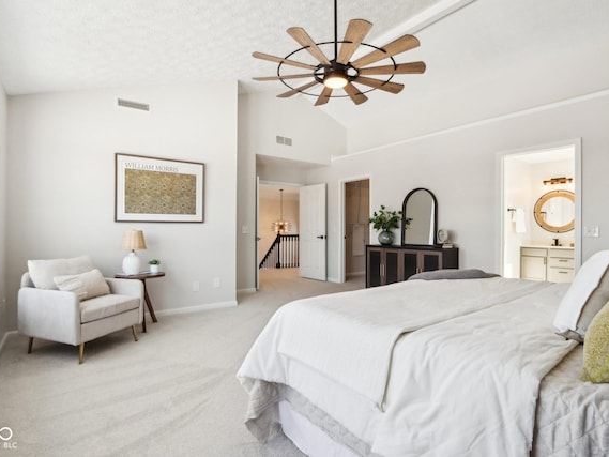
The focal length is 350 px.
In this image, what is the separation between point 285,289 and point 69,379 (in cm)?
389

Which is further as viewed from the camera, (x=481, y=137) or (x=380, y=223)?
(x=380, y=223)

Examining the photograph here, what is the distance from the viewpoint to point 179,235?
4560mm

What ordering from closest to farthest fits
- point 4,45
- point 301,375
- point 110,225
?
point 301,375 → point 4,45 → point 110,225

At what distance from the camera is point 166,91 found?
4.44 meters

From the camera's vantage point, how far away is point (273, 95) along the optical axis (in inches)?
239

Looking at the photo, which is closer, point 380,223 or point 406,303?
point 406,303

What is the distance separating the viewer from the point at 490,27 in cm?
393

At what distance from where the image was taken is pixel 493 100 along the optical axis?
188 inches

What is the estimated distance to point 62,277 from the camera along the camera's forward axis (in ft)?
10.4

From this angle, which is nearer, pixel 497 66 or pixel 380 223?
pixel 497 66

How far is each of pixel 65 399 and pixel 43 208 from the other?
7.61 ft

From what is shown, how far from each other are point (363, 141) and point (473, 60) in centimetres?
250

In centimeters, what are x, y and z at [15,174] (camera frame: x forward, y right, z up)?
(362, -296, 55)

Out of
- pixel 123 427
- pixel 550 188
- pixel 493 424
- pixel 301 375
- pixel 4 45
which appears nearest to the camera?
pixel 493 424

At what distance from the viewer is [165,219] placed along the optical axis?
14.6 ft

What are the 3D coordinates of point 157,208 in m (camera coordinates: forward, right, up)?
(4.40, -1.84, 0.26)

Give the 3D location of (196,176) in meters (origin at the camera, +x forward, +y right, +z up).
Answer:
(4.67, -1.44, 0.70)

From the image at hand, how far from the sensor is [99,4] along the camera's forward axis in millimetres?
2585

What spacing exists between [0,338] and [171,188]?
2.25m

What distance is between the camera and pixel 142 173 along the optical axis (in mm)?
4289

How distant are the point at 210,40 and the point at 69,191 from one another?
7.39ft

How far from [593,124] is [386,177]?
9.24 ft
